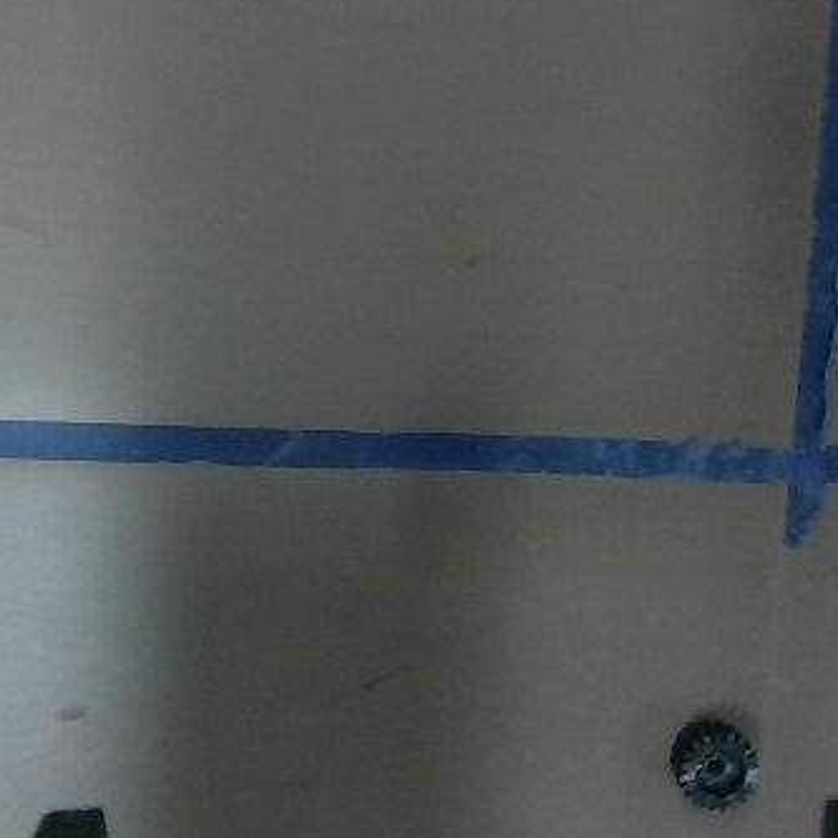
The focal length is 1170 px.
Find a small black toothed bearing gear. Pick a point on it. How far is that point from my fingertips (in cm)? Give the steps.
Where the fingertips would meet: at (457, 828), depth ≈ 16.0 cm
Small black toothed bearing gear: at (715, 768), depth ≈ 31.5 cm
Ahead = object depth - fingertip depth = 31.5 - 16.0 = 15.5 cm
Right of the fingertips ≈ 8.2 cm
Down from the fingertips ≈ 4.0 cm
Total distance = √(ahead² + right² + down²) = √(15.5² + 8.2² + 4.0²) = 18.0 cm
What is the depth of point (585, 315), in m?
0.307
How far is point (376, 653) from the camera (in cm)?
31.4
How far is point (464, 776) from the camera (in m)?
0.318
